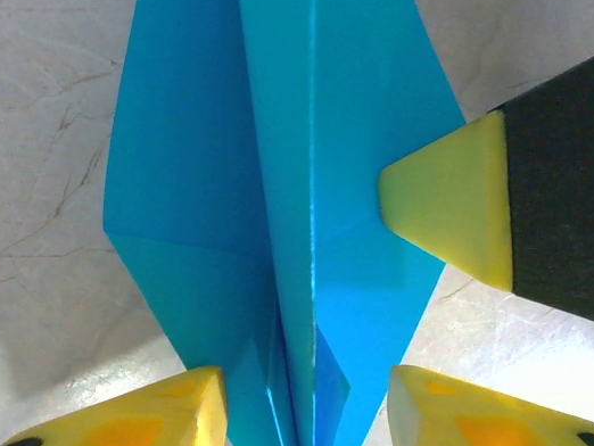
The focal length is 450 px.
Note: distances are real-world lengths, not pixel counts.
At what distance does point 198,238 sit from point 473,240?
0.058 meters

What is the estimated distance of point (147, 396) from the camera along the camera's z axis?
7.7 centimetres

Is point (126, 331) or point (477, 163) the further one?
point (126, 331)

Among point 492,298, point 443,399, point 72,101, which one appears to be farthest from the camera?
point 492,298

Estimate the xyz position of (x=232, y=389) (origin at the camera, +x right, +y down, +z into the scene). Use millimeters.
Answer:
(-14, 36, 98)

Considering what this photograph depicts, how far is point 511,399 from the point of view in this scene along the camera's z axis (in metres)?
0.073

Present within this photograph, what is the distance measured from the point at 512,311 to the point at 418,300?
0.198 feet

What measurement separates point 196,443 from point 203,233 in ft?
0.143

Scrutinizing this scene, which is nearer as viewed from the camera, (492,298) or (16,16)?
(16,16)

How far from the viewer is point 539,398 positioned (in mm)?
173

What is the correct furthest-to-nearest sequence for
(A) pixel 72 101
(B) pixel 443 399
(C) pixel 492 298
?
(C) pixel 492 298 → (A) pixel 72 101 → (B) pixel 443 399

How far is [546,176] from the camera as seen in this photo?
7.5 cm

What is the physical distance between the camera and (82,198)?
0.324 feet

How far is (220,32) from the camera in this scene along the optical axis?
0.097 meters

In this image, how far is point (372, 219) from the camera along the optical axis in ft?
0.373

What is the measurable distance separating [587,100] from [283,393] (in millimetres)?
79

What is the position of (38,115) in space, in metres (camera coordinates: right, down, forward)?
(-0.054, -0.022, 0.093)

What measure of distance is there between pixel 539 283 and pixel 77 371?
10.1 cm

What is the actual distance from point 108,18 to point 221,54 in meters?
0.024

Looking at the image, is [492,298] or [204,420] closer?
[204,420]

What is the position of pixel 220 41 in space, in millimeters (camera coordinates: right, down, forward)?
(-17, -40, 97)

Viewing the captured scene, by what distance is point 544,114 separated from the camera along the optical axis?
0.074 meters

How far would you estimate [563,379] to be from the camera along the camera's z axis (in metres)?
0.177
